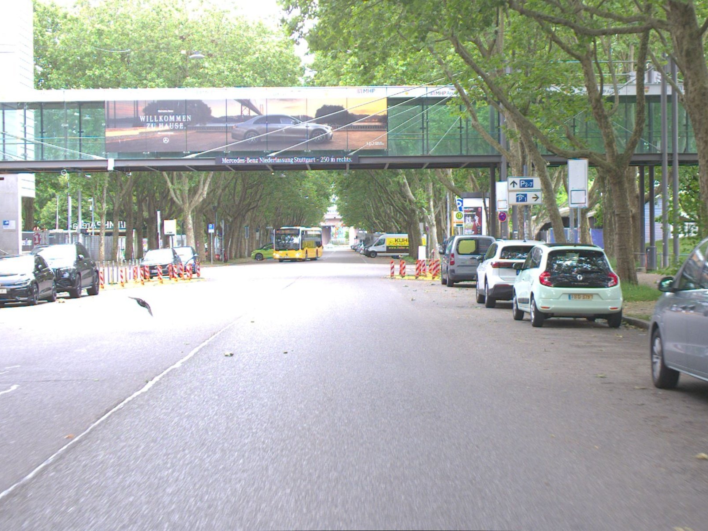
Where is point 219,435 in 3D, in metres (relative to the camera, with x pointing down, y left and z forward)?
(1.34, 1.07, 12.09)

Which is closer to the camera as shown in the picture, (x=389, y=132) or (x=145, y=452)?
(x=145, y=452)

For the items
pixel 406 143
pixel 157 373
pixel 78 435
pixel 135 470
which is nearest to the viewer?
pixel 135 470

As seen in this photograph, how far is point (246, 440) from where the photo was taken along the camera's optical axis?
11.7 meters

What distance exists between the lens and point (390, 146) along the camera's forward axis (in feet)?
212

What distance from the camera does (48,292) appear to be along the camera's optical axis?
42.2m

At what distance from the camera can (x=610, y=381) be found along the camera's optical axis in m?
17.0

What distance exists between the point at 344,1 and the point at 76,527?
106 feet

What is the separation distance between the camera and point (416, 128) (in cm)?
6451

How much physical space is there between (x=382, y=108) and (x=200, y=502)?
56.2m

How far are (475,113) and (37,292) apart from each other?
23243mm

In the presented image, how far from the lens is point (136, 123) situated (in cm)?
6460

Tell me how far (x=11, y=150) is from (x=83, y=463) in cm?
5581

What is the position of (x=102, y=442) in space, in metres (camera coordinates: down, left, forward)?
(1.33, 1.90, 11.51)

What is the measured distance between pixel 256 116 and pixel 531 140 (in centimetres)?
1902

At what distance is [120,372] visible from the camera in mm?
17638

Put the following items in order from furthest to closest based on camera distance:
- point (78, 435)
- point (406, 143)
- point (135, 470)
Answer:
point (406, 143) → point (78, 435) → point (135, 470)

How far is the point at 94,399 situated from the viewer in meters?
14.7

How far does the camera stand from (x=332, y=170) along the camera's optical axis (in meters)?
69.0

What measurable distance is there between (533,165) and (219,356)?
38.6 m

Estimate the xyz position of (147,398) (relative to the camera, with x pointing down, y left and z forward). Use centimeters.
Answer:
(127, 199, 1461)

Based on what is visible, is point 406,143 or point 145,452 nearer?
point 145,452

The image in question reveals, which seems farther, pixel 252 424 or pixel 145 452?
pixel 252 424
